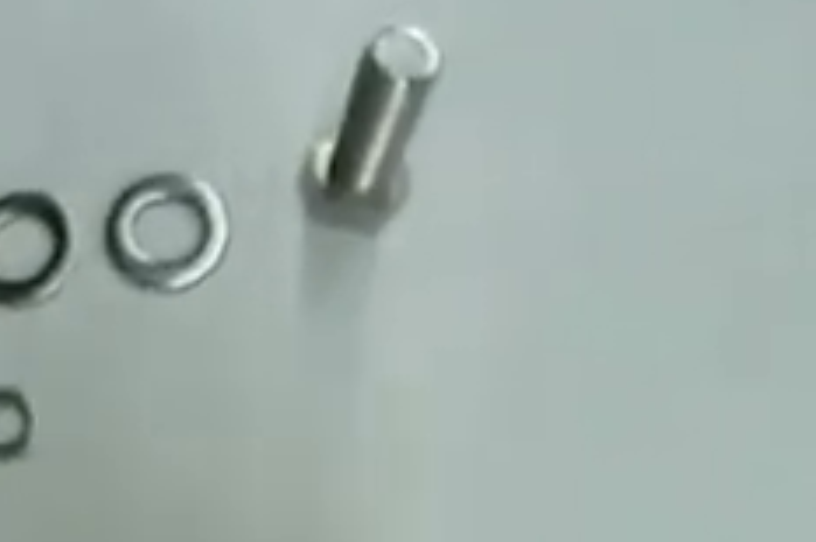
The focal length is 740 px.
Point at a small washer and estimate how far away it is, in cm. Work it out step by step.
Position in the image: (190, 194)
Opposite edges: (106, 232), (225, 232)
Span in pixels = 225 - 106 = 119 px
Physical span ~ 3.5 cm
Distance = focal length * physical span / span in pixels = 740 * 3.5 / 119 = 21.8 cm
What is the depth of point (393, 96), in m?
0.17
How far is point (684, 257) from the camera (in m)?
0.24
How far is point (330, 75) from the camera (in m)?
0.24
